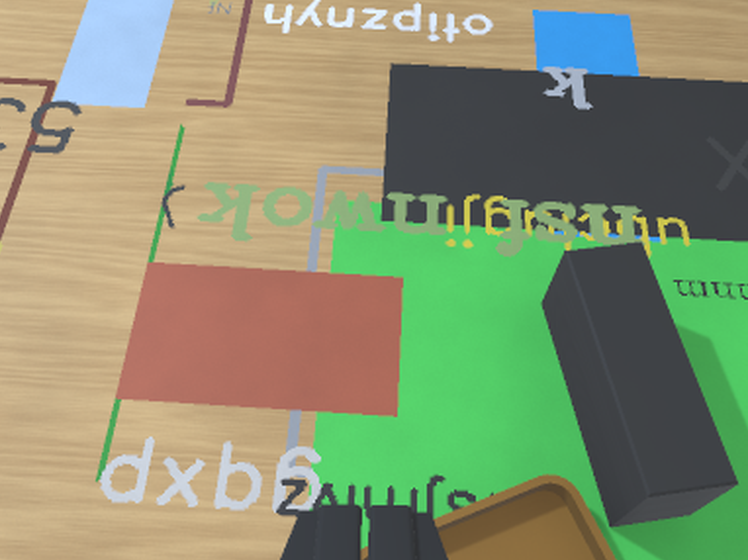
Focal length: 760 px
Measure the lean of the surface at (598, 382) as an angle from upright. about 1°
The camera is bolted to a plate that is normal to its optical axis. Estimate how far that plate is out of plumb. about 58°
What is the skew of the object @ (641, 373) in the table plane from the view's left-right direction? about 81°
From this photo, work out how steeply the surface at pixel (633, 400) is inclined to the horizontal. about 0°
